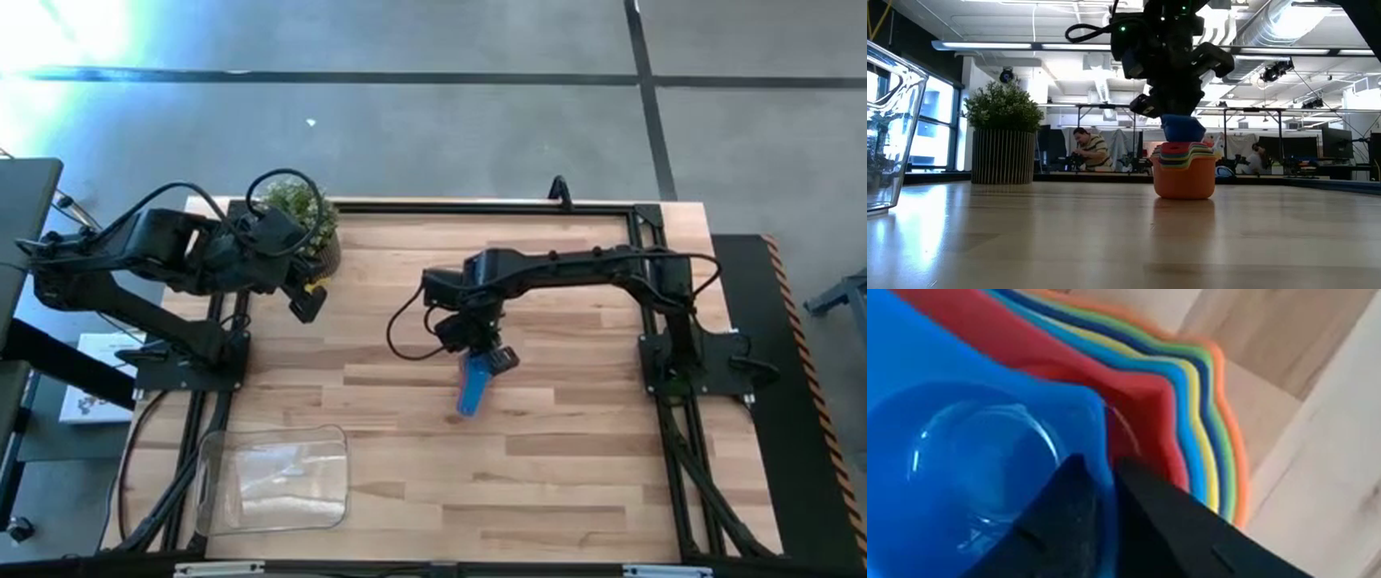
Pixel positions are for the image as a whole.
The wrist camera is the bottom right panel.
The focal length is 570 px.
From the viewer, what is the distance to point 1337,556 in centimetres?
19.2

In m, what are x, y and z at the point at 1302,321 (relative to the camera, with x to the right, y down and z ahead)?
(0.053, -0.034, 0.177)

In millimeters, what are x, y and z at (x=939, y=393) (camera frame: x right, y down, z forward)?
(-34, -7, 103)

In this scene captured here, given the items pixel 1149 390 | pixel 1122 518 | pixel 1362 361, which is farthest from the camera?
pixel 1362 361

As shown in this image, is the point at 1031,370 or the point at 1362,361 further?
the point at 1362,361

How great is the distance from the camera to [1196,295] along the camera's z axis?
178mm

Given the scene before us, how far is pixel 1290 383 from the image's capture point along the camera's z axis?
182 mm

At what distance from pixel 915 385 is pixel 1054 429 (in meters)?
0.03

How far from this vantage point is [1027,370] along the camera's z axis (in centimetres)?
11.4

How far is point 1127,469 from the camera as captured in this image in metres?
0.10

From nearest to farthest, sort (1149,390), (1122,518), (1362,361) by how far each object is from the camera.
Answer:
(1122,518), (1149,390), (1362,361)

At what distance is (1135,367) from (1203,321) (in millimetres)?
71

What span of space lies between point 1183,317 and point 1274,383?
0.03 metres

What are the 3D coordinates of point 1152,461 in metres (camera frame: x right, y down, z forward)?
(0.005, 0.005, 0.115)

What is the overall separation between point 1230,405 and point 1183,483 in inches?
2.88

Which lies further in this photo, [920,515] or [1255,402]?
[1255,402]

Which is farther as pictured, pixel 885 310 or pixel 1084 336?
pixel 1084 336

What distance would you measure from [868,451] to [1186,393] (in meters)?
0.06

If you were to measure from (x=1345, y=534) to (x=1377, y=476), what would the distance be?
0.02m

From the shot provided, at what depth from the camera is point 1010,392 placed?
0.323ft

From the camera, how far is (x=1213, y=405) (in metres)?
0.13

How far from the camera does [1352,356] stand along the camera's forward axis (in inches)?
7.03

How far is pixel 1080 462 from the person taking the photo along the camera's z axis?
101mm
